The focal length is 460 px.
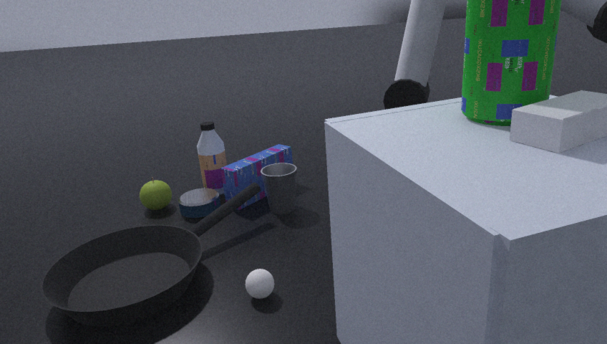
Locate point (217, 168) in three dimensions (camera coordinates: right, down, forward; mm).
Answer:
(-193, -7, 1019)

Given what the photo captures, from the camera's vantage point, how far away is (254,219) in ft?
2.998

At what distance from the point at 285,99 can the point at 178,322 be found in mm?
1380

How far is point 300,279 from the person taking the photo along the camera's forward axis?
71.2cm

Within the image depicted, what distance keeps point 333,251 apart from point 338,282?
0.123 ft

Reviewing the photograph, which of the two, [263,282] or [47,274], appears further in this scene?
[47,274]

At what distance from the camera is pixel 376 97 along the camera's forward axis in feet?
5.954

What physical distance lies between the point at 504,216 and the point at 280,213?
2.242 ft

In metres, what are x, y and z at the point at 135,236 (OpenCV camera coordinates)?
(-0.302, 0.115, 0.820)

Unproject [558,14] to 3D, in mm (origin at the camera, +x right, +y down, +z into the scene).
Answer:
(221, -136, 395)

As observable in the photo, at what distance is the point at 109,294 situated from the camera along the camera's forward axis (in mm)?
706

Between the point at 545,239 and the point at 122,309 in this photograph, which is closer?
the point at 545,239

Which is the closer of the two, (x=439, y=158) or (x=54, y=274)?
(x=439, y=158)

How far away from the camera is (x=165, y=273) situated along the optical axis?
0.750 m

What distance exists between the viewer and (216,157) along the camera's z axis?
1.011 metres

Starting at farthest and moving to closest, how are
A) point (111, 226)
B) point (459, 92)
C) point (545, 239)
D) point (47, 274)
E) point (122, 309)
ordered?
point (459, 92) → point (111, 226) → point (47, 274) → point (122, 309) → point (545, 239)

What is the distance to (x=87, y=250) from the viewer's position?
78.0cm

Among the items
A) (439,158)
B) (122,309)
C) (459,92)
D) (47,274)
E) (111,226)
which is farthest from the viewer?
(459,92)

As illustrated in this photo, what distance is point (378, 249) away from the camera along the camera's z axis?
1.334 feet

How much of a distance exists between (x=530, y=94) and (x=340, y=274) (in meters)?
0.275

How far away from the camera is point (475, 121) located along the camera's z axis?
0.442 meters

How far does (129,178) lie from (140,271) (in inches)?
18.80

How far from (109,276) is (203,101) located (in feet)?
4.392
